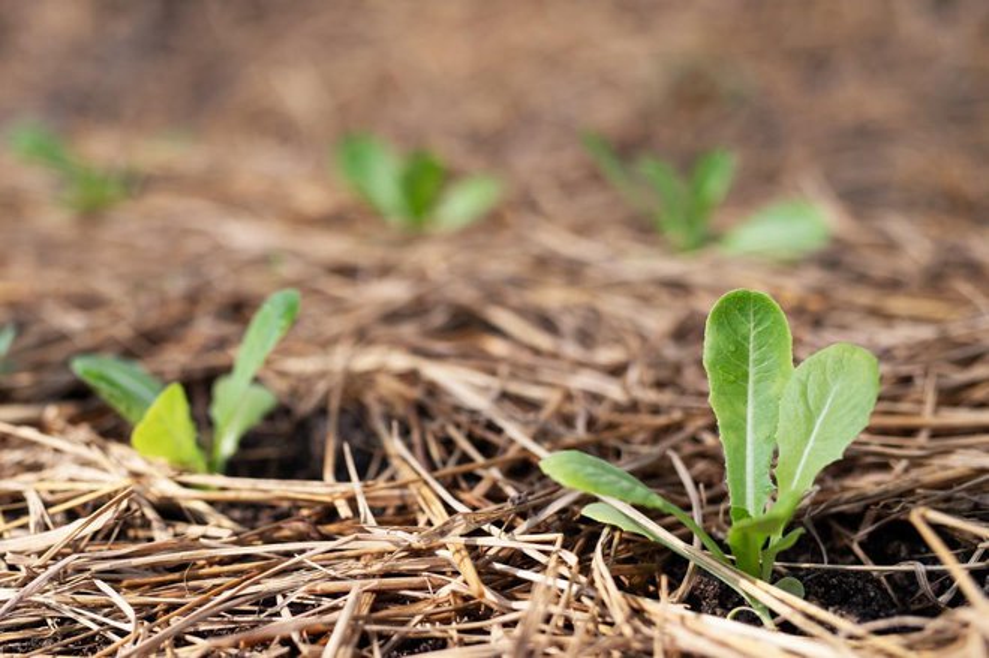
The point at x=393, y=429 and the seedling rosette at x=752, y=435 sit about five inches from each other.
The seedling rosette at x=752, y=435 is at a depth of fifteen inches.
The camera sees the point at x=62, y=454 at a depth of seventeen inches.
